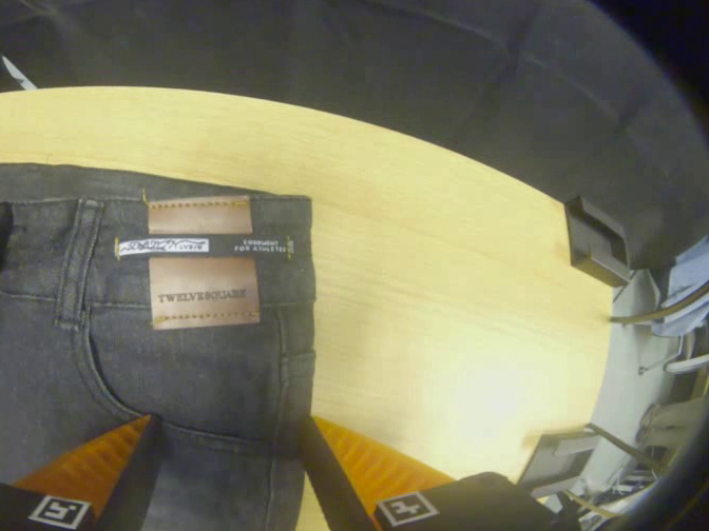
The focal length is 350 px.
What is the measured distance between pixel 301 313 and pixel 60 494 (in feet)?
0.42

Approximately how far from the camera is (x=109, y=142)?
0.487 feet

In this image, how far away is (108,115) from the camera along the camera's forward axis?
5.99 inches

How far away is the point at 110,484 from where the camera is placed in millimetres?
59

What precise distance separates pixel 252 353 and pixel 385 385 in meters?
0.07

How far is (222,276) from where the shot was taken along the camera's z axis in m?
0.14

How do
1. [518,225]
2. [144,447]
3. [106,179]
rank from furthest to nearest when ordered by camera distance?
[518,225] → [106,179] → [144,447]

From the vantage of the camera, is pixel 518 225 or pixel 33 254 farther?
pixel 518 225

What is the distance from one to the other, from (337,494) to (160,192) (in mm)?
164

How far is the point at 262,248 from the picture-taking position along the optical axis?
149 mm

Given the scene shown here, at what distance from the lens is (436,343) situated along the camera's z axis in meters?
0.18

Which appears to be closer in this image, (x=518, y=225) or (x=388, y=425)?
(x=388, y=425)

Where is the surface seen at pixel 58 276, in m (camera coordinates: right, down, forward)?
(-0.134, 0.004, 0.112)

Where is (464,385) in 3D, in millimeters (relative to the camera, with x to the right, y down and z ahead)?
(70, 75, 182)

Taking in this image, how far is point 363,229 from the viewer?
7.16 inches

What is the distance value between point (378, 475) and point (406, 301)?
0.11 m

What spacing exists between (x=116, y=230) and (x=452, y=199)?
0.19 metres

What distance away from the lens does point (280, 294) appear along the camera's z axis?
0.492 ft

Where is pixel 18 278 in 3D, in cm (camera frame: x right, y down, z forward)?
(-16.2, 0.5, 10.5)

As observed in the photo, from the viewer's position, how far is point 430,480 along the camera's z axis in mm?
85

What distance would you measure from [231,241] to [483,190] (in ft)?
0.57

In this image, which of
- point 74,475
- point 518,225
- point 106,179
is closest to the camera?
point 74,475

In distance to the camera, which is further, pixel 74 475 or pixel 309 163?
pixel 309 163
